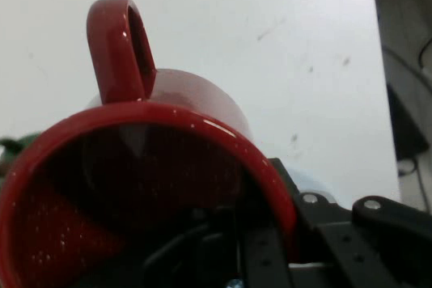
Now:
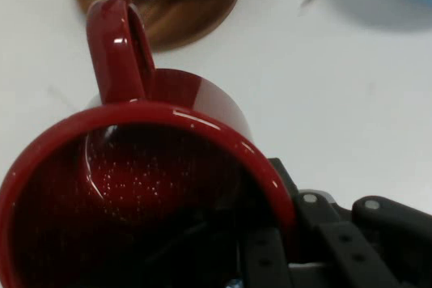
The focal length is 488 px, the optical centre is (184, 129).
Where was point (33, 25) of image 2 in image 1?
out of view
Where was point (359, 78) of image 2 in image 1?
out of view
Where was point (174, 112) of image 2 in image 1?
moved
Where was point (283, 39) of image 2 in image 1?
out of view
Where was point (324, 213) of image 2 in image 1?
on the gripper
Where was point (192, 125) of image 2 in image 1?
moved
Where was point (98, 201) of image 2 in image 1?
moved
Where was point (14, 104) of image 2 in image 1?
out of view
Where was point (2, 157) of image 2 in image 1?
out of view
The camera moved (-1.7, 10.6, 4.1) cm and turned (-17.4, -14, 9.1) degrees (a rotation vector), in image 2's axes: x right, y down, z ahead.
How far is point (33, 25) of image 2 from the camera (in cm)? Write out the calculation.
Same point in image 1: out of view, so can't triangulate
Depth by eye ≈ 41.7 cm
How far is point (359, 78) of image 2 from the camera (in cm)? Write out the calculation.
Same point in image 1: out of view, so can't triangulate
Depth by eye ≈ 36.0 cm
